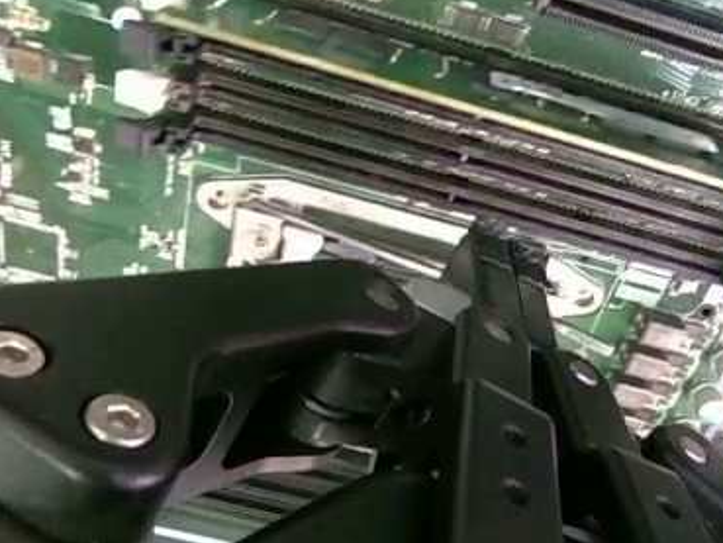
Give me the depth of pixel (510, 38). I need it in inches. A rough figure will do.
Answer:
It's roughly 6 in from the lens.
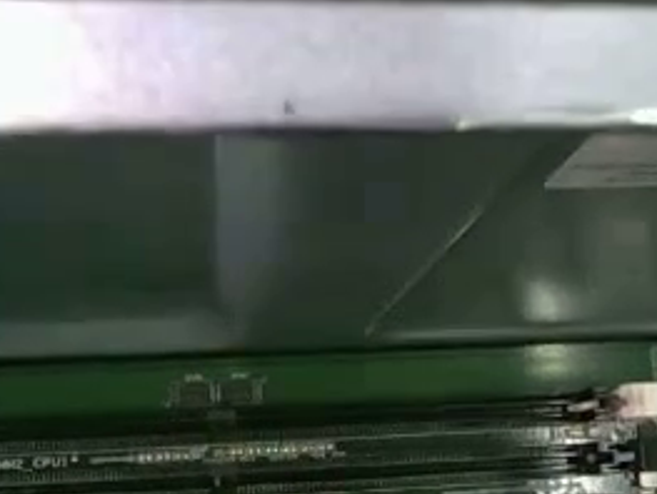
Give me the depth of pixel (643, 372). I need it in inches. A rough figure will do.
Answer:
It's roughly 8 in from the lens.
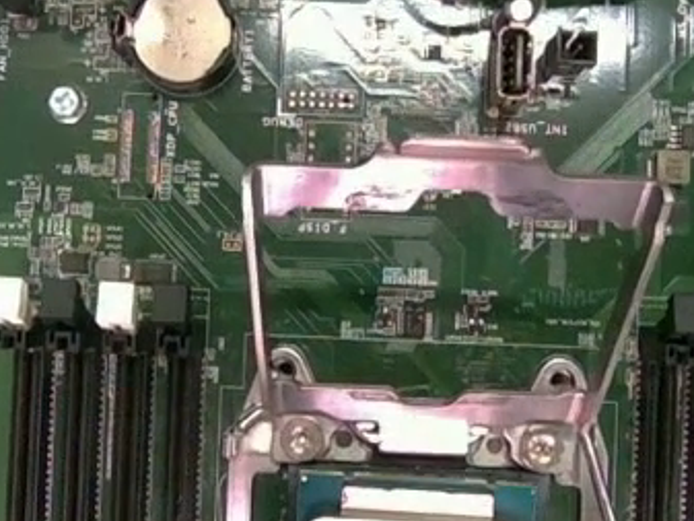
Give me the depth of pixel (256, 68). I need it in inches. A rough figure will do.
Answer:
It's roughly 7 in from the lens.
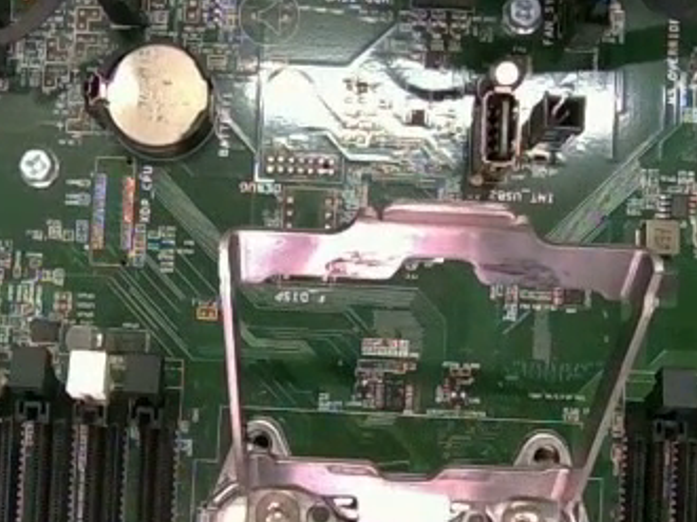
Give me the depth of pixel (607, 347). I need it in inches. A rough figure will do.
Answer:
It's roughly 6 in from the lens.
